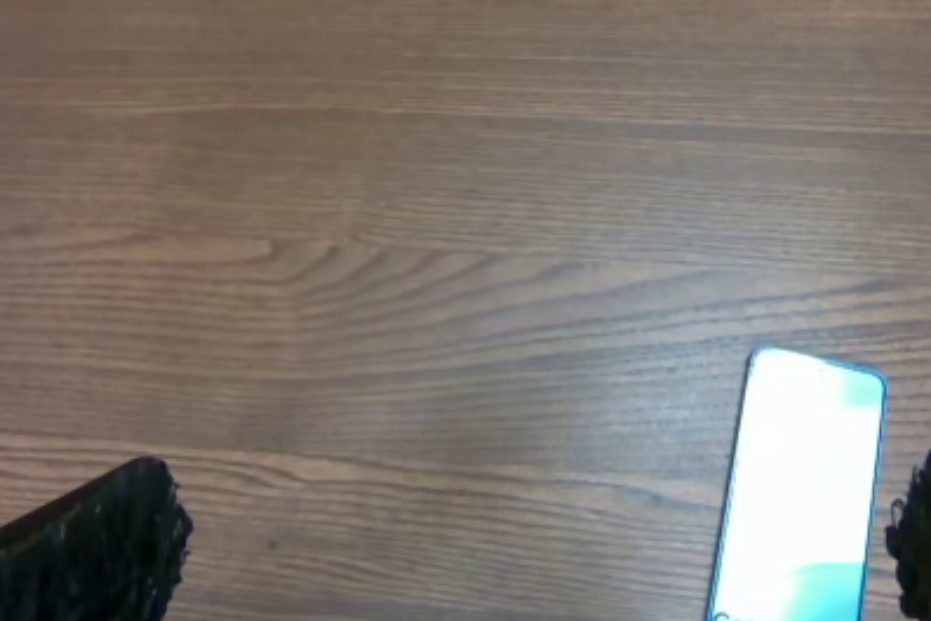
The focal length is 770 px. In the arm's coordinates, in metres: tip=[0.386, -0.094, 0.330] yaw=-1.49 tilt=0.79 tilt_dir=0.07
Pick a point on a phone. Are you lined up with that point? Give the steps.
Phone: pixel (795, 530)
Where the gripper would land if it went straight down: (543, 498)
Gap right in the picture ~ 0.132 m
Gap up in the picture ~ -0.016 m
Picture right, in the arm's axes = (cos(yaw), sin(yaw)) = (cos(-1.49), sin(-1.49)) = (0.081, -0.997)
Picture up, in the arm's axes = (-sin(yaw), cos(yaw)) = (0.997, 0.081)
Move = gap right * picture right + gap up * picture up = 0.132 * (0.081, -0.997) + (-0.016) * (0.997, 0.081) = (-0.005, -0.133) m
Target = tip + move = (0.386, -0.094) + (-0.005, -0.133) = (0.381, -0.227) m
Distance to move = sqrt((-0.005)**2 + (-0.133)**2) = 0.133 m
Lined up (within 0.02 m)? 0.133 >= 0.02, so no
